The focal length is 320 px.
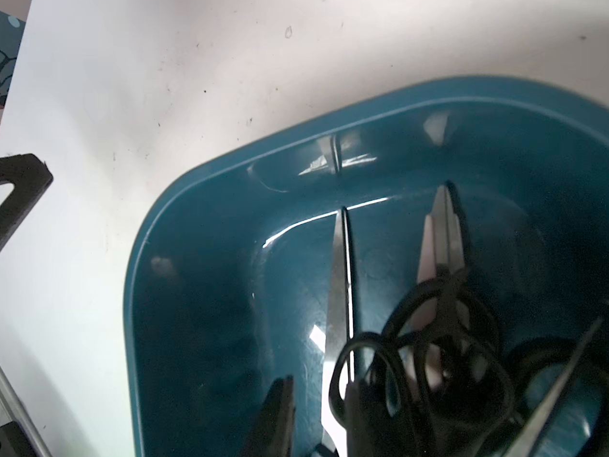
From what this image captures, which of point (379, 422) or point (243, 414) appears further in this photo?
point (243, 414)

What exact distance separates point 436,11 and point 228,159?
0.103 metres

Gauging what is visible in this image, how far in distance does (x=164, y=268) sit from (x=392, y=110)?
0.102 metres

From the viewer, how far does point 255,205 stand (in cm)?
13.9

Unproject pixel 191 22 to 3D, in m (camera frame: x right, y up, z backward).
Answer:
(-0.067, 0.115, -0.190)

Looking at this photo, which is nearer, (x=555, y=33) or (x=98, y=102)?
(x=555, y=33)

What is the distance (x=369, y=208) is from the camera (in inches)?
5.55

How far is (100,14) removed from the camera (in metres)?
0.233

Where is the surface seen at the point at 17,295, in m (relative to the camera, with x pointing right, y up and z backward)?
(-0.252, -0.054, -0.294)

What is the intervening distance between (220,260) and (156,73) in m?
0.130

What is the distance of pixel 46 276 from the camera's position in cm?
27.1

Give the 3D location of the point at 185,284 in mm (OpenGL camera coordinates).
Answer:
(-50, -22, -141)

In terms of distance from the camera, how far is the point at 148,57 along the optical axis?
0.208m

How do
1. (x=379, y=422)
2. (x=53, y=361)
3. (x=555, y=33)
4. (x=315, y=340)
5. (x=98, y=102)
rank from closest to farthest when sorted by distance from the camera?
(x=379, y=422) < (x=555, y=33) < (x=315, y=340) < (x=98, y=102) < (x=53, y=361)

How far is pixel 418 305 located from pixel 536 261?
0.044 metres

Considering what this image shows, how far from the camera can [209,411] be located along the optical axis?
0.484 ft

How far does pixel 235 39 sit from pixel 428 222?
138 millimetres

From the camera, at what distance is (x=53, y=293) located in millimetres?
267

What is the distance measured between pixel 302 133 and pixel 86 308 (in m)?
0.233

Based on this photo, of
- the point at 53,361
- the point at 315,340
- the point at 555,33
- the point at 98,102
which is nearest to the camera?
the point at 555,33

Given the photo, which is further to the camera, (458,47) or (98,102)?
(98,102)

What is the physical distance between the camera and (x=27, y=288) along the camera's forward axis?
286 mm

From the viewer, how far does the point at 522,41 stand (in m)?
0.115
